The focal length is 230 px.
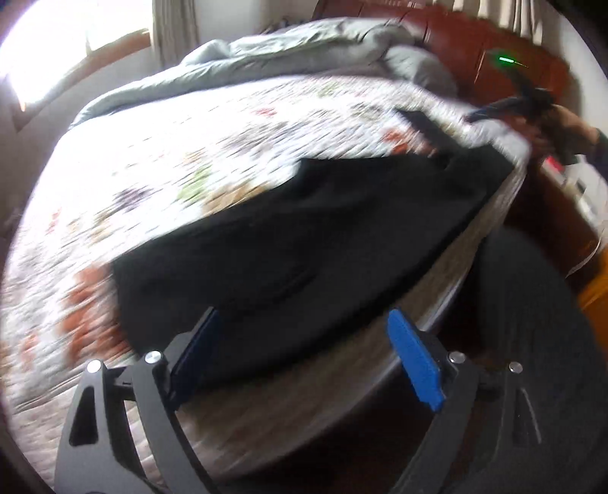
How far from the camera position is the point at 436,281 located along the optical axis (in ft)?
0.816

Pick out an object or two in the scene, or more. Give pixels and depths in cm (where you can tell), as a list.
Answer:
- bed (236, 151): 39.1 cm
- window (76, 34)

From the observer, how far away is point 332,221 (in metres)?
0.275

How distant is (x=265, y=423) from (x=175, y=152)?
1.646 feet

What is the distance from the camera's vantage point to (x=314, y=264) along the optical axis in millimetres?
237

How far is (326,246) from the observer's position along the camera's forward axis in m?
0.253

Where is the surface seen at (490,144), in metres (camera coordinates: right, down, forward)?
(0.578, -0.331, 0.503)

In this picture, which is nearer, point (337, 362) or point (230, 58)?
point (337, 362)

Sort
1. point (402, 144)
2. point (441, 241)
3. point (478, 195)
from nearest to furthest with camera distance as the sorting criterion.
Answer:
point (441, 241), point (478, 195), point (402, 144)

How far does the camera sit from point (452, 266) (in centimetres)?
26.3

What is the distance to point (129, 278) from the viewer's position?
18.9 centimetres

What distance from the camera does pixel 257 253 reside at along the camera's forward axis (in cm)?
22.4

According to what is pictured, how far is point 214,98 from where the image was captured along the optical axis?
671 millimetres

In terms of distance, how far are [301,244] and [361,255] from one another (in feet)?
0.219

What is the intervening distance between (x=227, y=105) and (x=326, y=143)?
43.0 cm

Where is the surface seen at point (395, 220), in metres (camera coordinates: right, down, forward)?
(0.116, -0.037, 0.285)

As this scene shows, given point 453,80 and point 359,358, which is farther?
point 453,80

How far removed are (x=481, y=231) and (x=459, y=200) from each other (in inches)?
2.52
